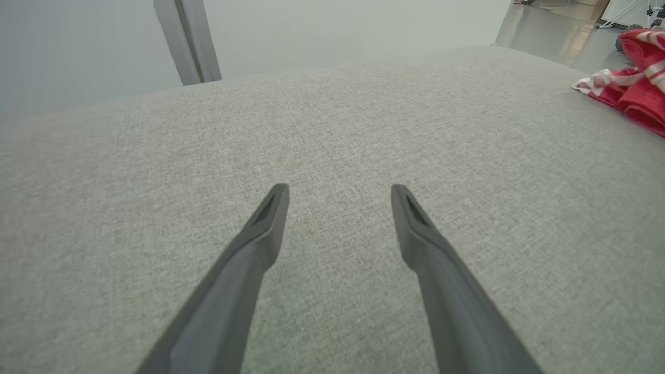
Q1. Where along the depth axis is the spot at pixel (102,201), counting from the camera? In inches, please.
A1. 5 in.

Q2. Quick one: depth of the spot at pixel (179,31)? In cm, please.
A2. 46 cm.

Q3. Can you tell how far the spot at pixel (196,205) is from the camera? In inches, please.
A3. 5 in.

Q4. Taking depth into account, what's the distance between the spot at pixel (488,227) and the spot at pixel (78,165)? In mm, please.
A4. 246 mm.

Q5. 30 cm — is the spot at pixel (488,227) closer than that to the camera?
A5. Yep.

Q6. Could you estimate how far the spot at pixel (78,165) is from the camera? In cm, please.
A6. 15 cm.

